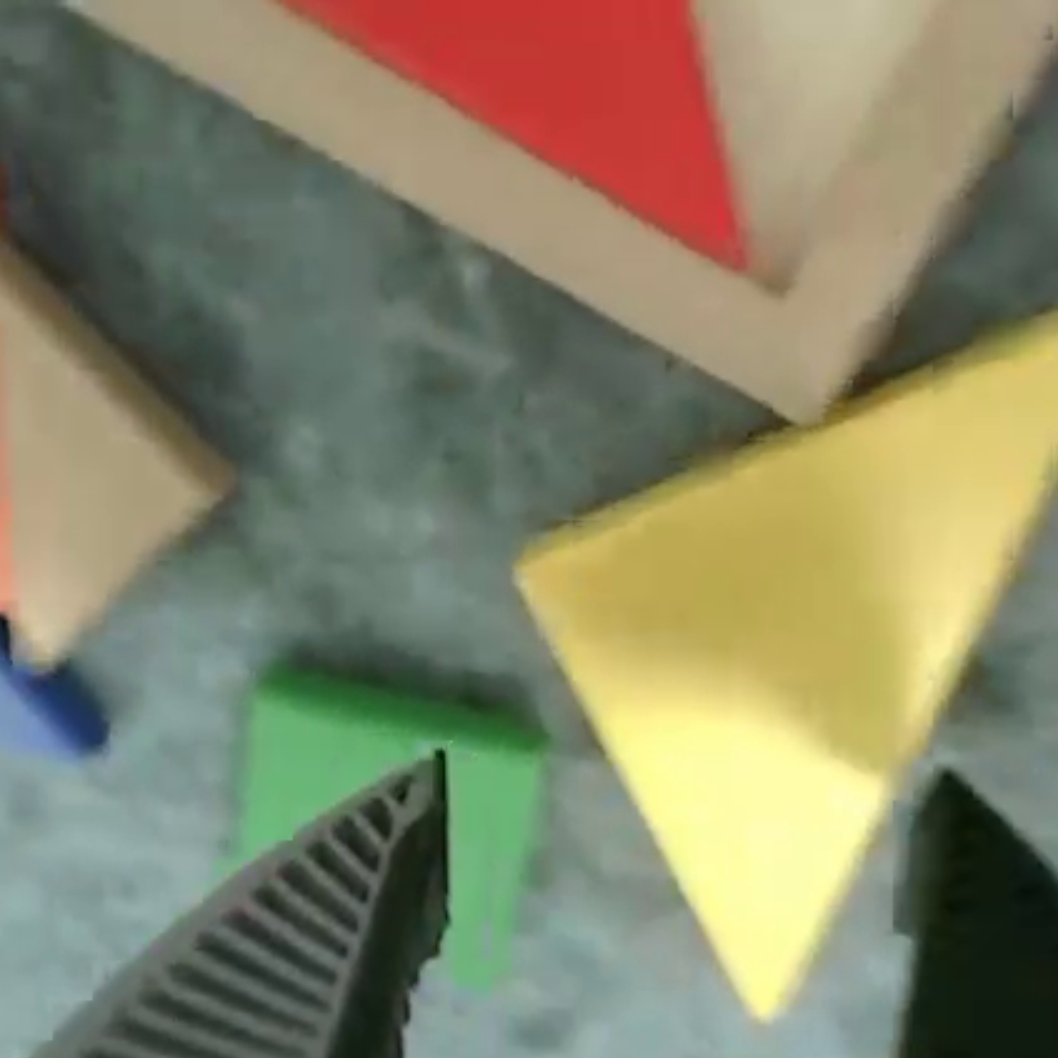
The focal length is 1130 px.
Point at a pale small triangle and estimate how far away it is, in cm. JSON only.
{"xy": [108, 473], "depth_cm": 12.3}
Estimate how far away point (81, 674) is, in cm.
14.6
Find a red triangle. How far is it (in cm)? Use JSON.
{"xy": [591, 86], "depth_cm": 10.4}
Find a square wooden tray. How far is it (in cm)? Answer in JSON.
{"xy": [864, 111], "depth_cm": 10.6}
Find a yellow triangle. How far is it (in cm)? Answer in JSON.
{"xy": [764, 624], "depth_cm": 12.6}
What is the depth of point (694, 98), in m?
0.10
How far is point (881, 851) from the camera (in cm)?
15.1
